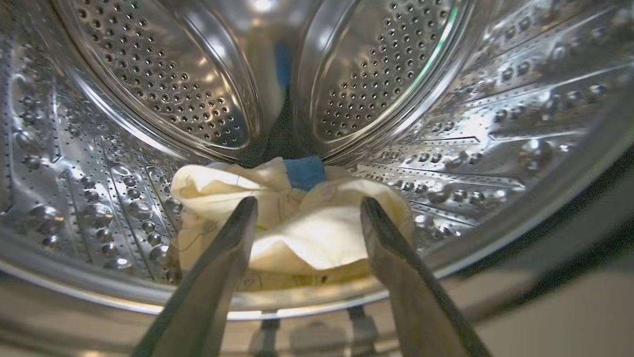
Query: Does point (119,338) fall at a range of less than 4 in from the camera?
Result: no
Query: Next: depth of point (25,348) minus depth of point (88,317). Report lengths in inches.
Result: -1.0
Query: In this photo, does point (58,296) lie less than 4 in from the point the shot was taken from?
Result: no
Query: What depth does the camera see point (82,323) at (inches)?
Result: 5.2
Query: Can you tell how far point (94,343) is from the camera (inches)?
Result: 5.1
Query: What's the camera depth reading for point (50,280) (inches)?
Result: 5.2
